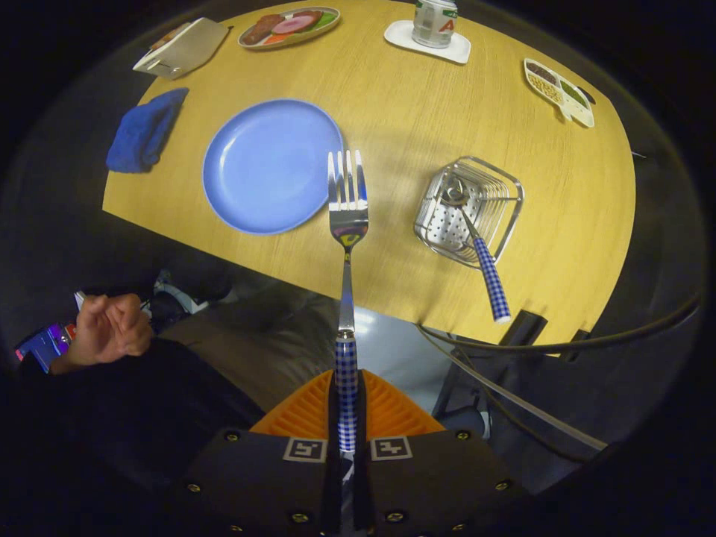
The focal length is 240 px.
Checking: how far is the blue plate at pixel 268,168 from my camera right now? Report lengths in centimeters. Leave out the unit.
28.4

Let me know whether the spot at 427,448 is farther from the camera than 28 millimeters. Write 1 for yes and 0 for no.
1

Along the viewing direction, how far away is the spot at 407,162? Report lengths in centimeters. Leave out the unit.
27.3

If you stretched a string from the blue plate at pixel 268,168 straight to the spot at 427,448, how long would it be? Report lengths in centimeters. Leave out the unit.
34.7

